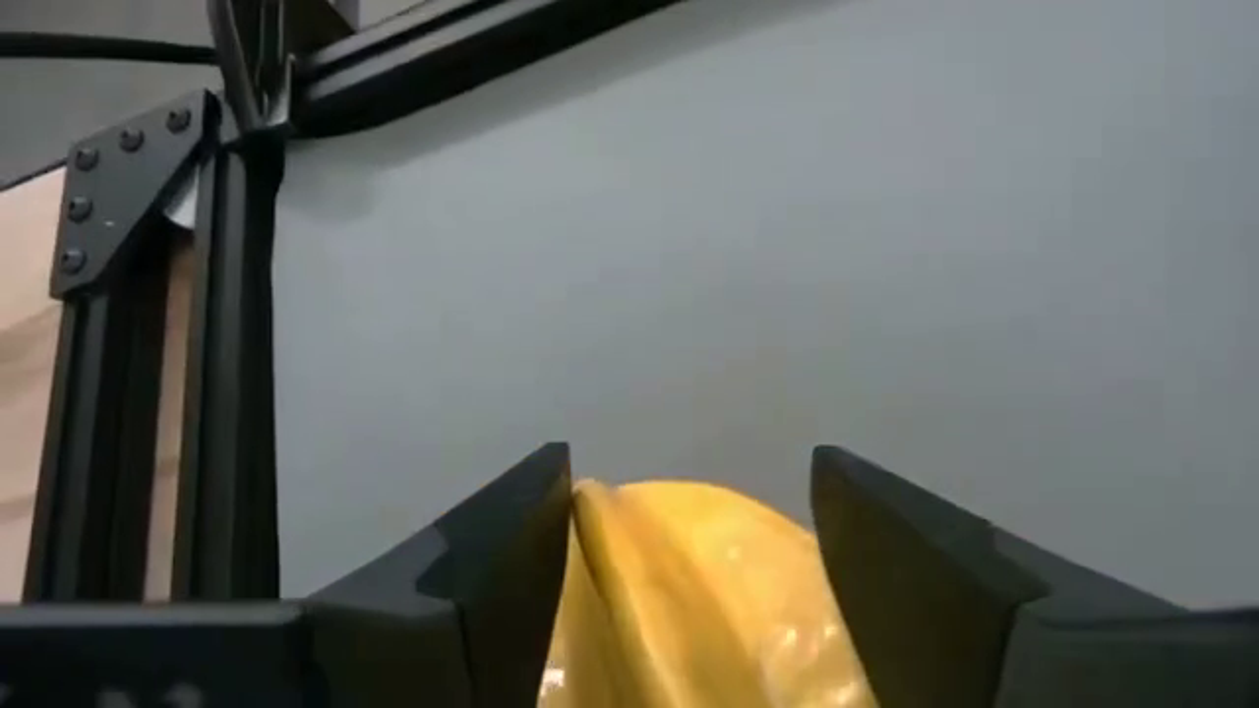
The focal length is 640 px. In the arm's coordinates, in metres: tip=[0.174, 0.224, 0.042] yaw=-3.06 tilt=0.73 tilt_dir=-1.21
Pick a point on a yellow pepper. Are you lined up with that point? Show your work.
Yellow pepper: pixel (687, 589)
Spot straight below the gripper: (703, 481)
Gap right in the image ≈ -0.001 m
Gap up in the image ≈ -0.019 m
Image right, in the arm's axes = (cos(yaw), sin(yaw)) = (cos(-3.06), sin(-3.06)) = (-0.997, -0.082)
Image up, in the arm's axes = (-sin(yaw), cos(yaw)) = (0.082, -0.997)
Move = gap right · image right + gap up · image up = -0.001 · (-0.997, -0.082) + (-0.019) · (0.082, -0.997) = (-0.001, 0.019) m
New position = tip + move = (0.174, 0.224) + (-0.001, 0.019) = (0.173, 0.243) m
Length of the move = √((-0.001)² + 0.019²) = 0.019 m
Lined up (within 0.02 m)? 0.019 < 0.02, so yes
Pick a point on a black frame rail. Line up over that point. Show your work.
Black frame rail: pixel (235, 354)
Spot straight below the gripper: (703, 481)
Gap right in the image ≈ -0.139 m
Gap up in the image ≈ 0.046 m
Image right, in the arm's axes = (cos(yaw), sin(yaw)) = (cos(-3.06), sin(-3.06)) = (-0.997, -0.082)
Image up, in the arm's axes = (-sin(yaw), cos(yaw)) = (0.082, -0.997)
Move = gap right · image right + gap up · image up = -0.139 · (-0.997, -0.082) + 0.046 · (0.082, -0.997) = (0.142, -0.034) m
New position = tip + move = (0.174, 0.224) + (0.142, -0.034) = (0.316, 0.190) m
Length of the move = √(0.142² + (-0.034)²) = 0.146 m
Lined up before the move (within 0.02 m)? 0.146 ≥ 0.02, so no
